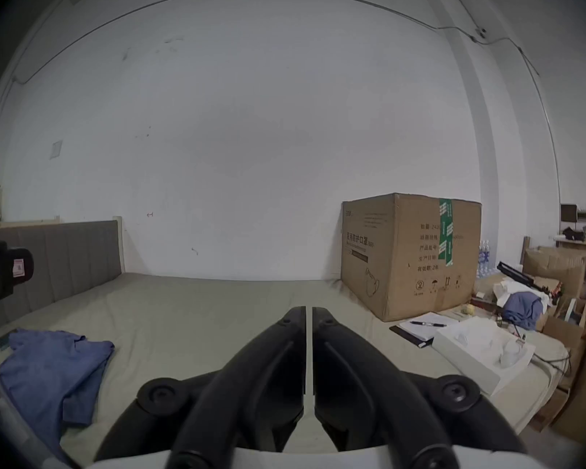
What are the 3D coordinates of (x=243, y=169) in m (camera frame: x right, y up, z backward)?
(-0.302, 0.388, -1.188)

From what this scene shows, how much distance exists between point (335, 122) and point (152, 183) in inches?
50.22

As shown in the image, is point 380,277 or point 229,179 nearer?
point 380,277

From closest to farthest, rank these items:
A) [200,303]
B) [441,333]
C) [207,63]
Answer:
[441,333], [200,303], [207,63]

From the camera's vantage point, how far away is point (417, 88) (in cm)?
121.9

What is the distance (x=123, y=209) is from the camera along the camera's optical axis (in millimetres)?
1122

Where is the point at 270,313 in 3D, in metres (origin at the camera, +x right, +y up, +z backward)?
(-0.095, -0.319, -0.797)

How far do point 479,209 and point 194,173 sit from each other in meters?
1.581

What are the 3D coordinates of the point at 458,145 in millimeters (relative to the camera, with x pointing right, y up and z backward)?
(1430, 757, -1291)

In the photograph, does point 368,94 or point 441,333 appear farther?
point 368,94

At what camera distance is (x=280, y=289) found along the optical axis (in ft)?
3.556

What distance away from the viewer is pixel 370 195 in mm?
1270

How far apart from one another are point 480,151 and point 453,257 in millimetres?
1542

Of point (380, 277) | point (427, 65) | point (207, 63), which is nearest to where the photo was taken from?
point (380, 277)

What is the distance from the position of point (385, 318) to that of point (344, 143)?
3.455 ft

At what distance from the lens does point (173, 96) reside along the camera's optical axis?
1083mm

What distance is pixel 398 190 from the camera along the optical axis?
1.280 m

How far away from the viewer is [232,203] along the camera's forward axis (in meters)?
1.201

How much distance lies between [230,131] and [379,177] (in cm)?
101.9

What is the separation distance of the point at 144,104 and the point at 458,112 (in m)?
2.651

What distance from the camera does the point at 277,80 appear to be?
1.145 meters

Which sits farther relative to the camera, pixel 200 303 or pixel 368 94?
pixel 368 94

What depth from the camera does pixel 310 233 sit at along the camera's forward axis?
126.3 cm
